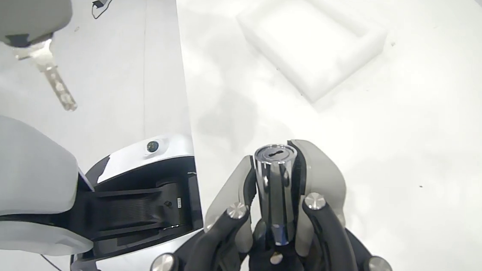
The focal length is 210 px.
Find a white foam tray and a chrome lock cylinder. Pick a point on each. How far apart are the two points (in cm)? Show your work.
White foam tray: at (311, 39), depth ≈ 38.5 cm
Chrome lock cylinder: at (272, 188), depth ≈ 10.3 cm
Offset across the image ≈ 25.2 cm
Depth offset = 38.5 - 10.3 = 28.2 cm
Total distance = sqrt(offset across the image^2 + depth offset^2) = sqrt(25.2^2 + 28.2^2) = 37.8 cm
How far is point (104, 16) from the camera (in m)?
1.946
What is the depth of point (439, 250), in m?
0.252
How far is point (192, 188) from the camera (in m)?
0.861
